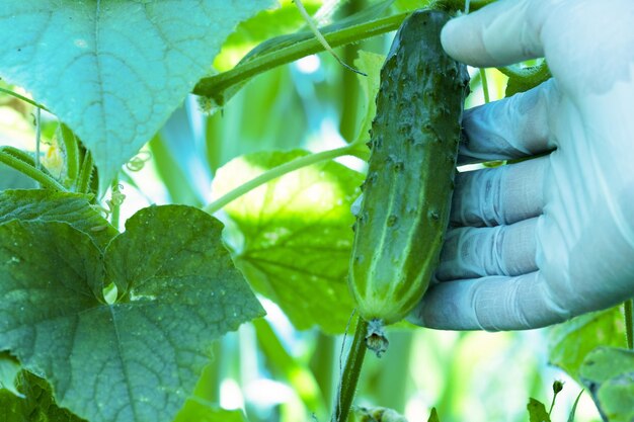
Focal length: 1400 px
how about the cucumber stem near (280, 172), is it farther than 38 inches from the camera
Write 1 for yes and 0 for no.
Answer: 0
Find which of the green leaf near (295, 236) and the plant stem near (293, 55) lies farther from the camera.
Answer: The green leaf.
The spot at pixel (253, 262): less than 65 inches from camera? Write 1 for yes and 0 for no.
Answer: 1
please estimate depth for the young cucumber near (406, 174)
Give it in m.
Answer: 0.501 meters.
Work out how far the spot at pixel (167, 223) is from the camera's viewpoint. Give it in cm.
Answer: 49.8 centimeters.
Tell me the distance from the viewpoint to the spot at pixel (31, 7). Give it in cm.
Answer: 46.9 centimeters.
